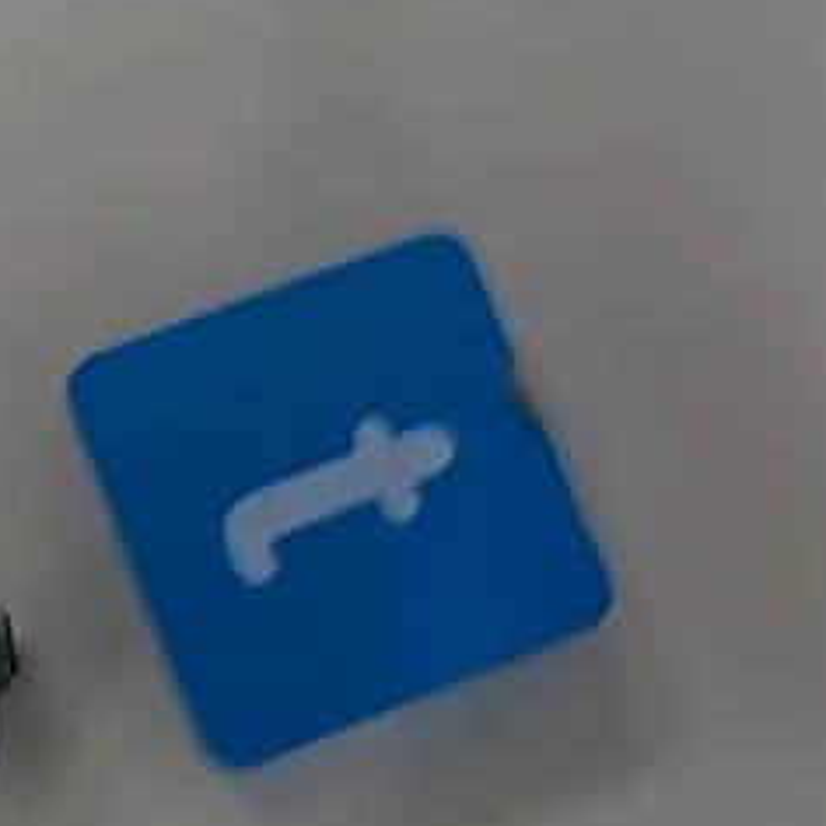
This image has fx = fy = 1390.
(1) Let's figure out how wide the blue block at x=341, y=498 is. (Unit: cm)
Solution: 3.0 centimetres
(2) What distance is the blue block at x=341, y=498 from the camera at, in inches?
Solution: 3.8 inches
